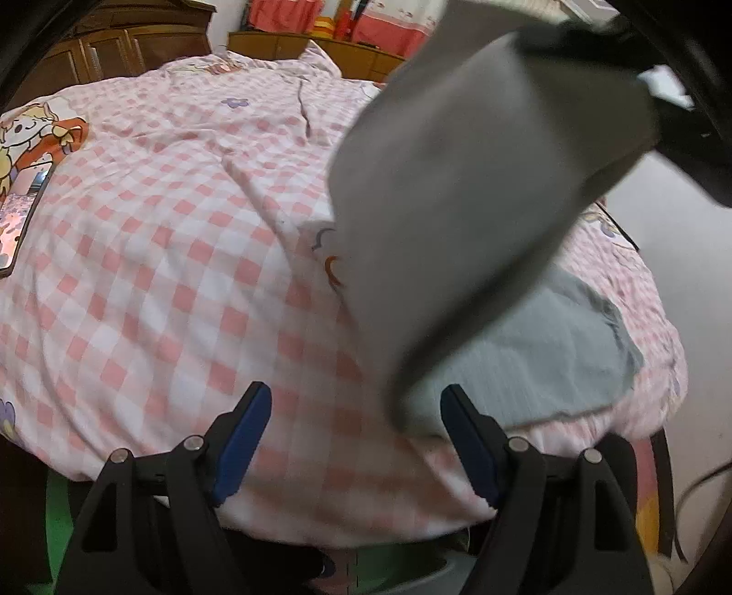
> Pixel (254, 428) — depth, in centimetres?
9.4 cm
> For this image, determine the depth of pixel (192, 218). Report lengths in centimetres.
17.7 cm
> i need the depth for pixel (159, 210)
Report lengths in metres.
0.172 m
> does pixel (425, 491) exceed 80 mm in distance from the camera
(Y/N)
Y
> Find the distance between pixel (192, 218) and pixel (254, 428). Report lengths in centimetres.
16.4 cm
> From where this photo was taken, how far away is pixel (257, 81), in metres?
0.503 m
